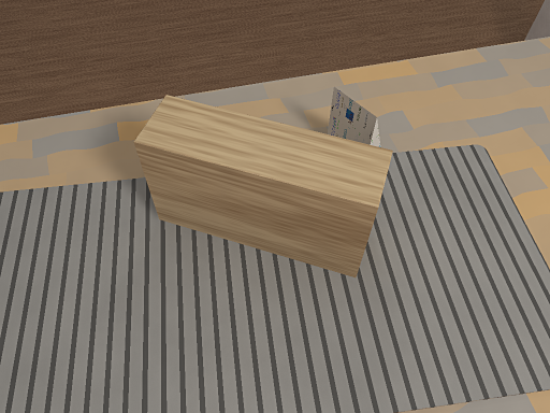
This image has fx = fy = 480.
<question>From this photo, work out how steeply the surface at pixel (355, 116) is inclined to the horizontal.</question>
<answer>90 deg</answer>
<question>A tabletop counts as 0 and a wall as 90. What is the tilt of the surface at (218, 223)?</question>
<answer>90 deg</answer>
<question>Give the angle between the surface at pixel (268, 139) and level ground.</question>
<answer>0 deg</answer>
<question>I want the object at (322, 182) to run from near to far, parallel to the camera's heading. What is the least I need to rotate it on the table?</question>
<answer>72 deg</answer>
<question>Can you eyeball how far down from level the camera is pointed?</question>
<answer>54 deg</answer>
